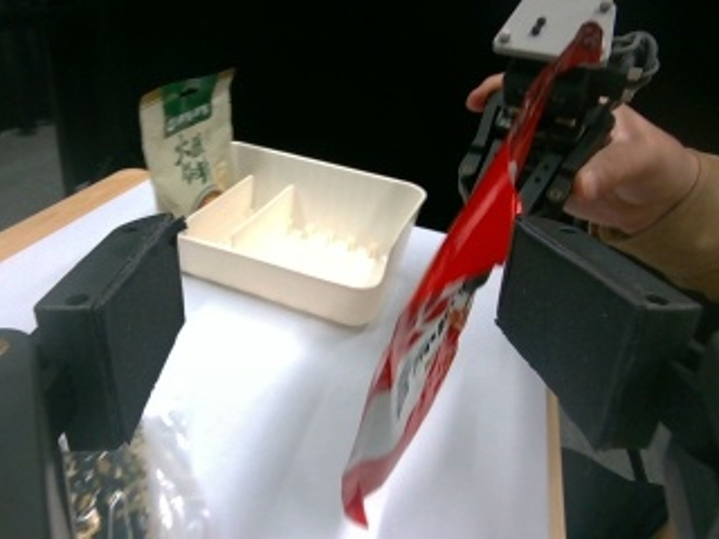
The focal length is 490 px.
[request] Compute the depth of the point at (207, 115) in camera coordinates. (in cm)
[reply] 46.9 cm
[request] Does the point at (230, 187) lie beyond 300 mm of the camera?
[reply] Yes
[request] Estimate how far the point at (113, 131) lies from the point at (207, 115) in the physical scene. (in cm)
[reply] 113.9 cm
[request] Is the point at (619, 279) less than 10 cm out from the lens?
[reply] Yes
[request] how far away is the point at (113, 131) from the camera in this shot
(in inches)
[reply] 55.3 in
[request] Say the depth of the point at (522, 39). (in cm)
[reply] 25.6 cm
